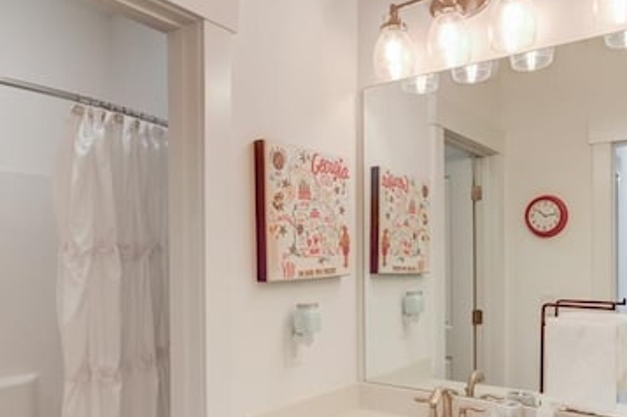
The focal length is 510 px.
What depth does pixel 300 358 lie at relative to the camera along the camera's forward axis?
165 centimetres

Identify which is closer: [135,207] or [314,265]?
[314,265]

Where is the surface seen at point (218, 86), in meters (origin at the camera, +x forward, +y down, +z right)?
(1.46, -0.32, -0.25)

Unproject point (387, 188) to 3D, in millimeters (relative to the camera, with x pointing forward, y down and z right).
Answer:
(1904, -71, 284)

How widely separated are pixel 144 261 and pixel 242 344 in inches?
30.7

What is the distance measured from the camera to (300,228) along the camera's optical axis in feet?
5.38

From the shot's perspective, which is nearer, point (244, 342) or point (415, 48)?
point (244, 342)

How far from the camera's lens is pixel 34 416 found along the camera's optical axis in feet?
7.33

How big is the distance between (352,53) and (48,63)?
138 centimetres

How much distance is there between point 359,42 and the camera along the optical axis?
1.99m

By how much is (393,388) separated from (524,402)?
1.57 feet

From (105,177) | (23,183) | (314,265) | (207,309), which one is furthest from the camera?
(23,183)

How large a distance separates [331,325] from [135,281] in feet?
2.67

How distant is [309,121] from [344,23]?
0.45 m

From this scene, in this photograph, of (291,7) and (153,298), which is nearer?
(291,7)

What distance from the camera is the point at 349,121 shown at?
192 centimetres

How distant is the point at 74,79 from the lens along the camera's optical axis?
2539 mm

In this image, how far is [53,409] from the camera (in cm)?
228

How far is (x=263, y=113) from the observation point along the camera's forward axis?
1.60 meters

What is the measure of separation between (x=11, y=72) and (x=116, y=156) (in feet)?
2.34

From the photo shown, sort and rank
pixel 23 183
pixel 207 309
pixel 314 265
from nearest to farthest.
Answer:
pixel 207 309
pixel 314 265
pixel 23 183

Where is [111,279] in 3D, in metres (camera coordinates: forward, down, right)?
(1.97, 0.27, -0.73)

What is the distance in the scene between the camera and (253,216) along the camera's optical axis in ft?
5.07
